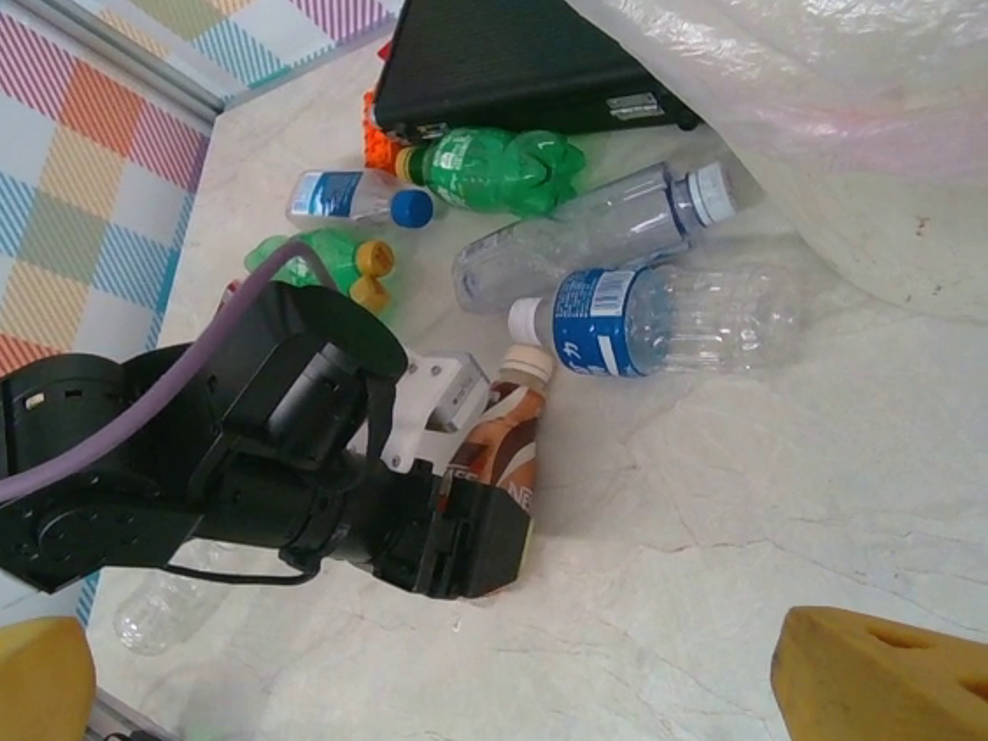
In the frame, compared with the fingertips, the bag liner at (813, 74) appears higher.
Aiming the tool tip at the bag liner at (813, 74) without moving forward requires 4in right and 3in up.
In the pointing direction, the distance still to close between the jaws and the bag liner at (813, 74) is 4in.
